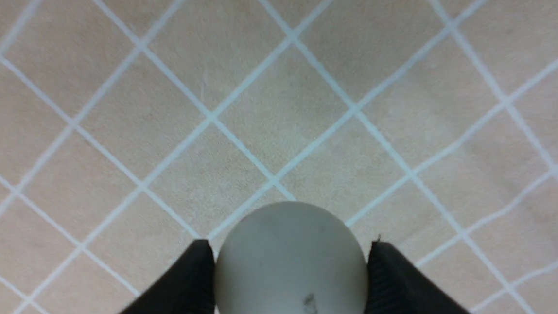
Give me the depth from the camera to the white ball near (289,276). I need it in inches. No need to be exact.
4 inches
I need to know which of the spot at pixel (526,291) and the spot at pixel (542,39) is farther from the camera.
The spot at pixel (526,291)
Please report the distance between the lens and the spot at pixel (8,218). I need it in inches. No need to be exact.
8 inches
